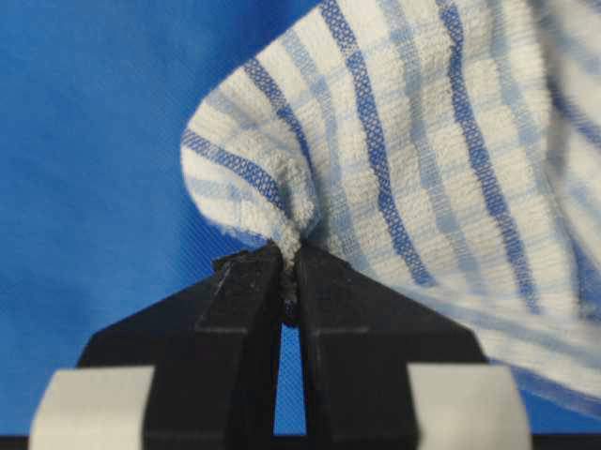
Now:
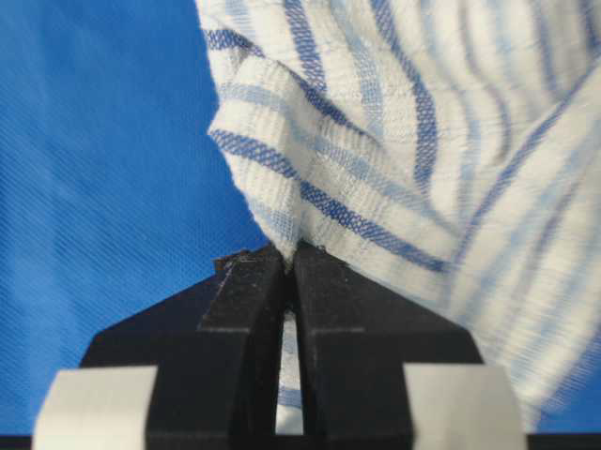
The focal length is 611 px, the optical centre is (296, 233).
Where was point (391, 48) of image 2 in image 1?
out of view
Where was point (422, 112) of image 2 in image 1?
out of view
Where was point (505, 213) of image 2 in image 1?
out of view
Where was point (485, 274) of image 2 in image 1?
out of view
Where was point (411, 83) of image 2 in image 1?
out of view
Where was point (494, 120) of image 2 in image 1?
out of view
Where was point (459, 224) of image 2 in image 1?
out of view
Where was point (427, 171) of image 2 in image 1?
out of view
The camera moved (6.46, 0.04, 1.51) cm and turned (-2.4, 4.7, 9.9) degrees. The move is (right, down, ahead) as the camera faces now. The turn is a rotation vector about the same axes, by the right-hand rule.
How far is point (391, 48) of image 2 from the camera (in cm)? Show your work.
In image 1: out of view, so can't triangulate
Estimated depth ≈ 17.5 cm
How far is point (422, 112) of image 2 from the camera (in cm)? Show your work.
In image 1: out of view, so can't triangulate
Estimated depth ≈ 17.7 cm
